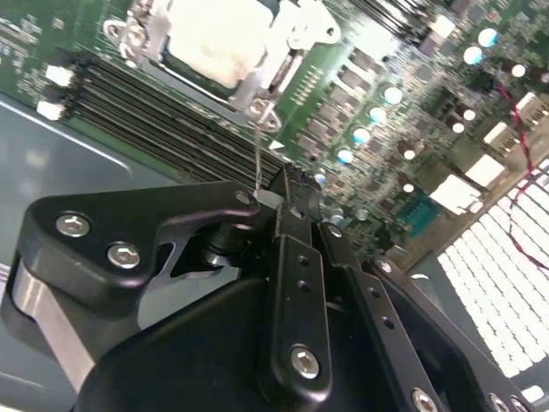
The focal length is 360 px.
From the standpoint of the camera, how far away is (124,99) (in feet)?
0.63

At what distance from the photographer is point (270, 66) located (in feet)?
0.59

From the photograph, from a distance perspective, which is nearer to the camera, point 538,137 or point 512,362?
point 512,362

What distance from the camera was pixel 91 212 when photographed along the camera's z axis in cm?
7.4

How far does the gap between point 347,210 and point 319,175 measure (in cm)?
3.6

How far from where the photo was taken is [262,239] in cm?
11.2

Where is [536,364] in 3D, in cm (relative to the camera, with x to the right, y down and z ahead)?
(10.0, 6.1, 13.6)

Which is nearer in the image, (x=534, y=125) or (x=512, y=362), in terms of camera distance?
(x=512, y=362)

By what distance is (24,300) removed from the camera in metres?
0.07

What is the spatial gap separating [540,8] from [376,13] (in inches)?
3.09

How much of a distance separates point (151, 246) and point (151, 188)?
23mm

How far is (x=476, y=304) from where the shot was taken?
17.0 cm

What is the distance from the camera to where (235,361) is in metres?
0.06

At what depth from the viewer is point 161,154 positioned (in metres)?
0.21

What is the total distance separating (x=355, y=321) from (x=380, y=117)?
135mm

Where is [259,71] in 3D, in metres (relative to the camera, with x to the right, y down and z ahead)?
(-0.008, -0.069, 0.181)

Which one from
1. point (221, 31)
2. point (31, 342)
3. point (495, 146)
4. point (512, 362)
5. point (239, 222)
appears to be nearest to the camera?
point (31, 342)
